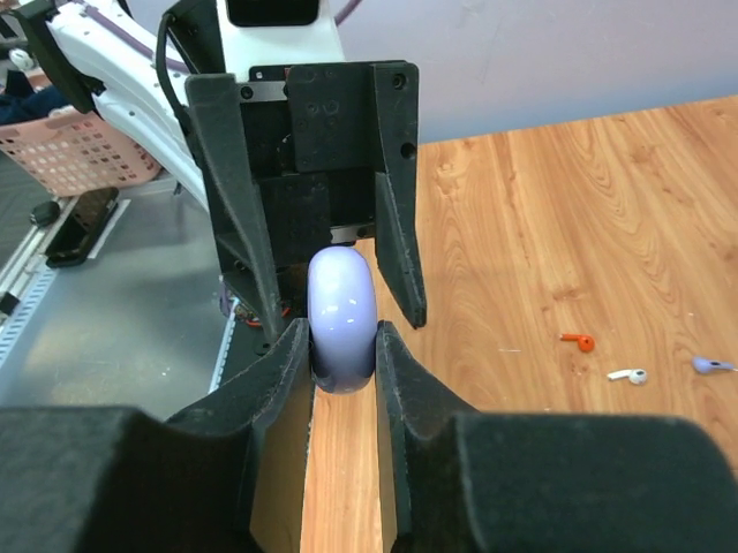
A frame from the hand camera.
(1) Camera-to-spot at pixel (653, 32) range, in centimeters? Number only.
Solution: 61.3
(2) Depth ordering question: the spot at pixel (286, 251) in front of the spot at pixel (88, 100) relative to the camera? Answer yes or no.
Solution: yes
(3) In this picture, how far from the camera is the spot at pixel (688, 219), in centimeters? Number only.
Solution: 52.7
(4) need distance the spot at pixel (653, 32) to the spot at pixel (688, 219)
Report lengths in centimeters. Number only.
Solution: 28.2
